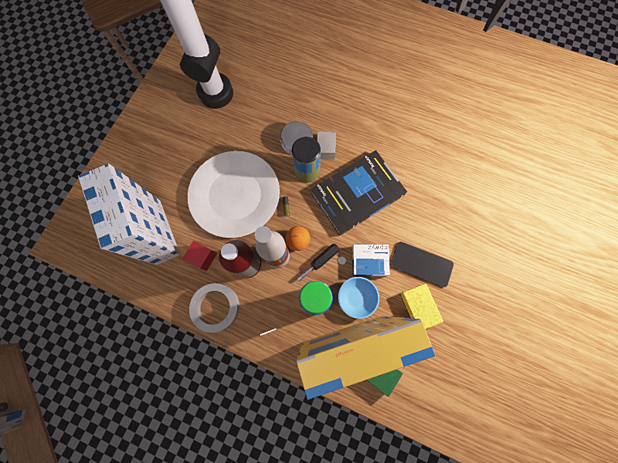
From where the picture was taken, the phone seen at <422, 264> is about 77.0 centimeters away.
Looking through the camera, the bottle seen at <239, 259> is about 63.7 centimeters away.
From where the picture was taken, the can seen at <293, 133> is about 83.0 centimeters away.
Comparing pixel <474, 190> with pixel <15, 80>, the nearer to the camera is pixel <474, 190>.
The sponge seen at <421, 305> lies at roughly 72.5 centimeters from the camera.
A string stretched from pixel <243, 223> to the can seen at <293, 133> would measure 26.6 centimeters.
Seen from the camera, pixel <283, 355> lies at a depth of 73.3 centimeters.
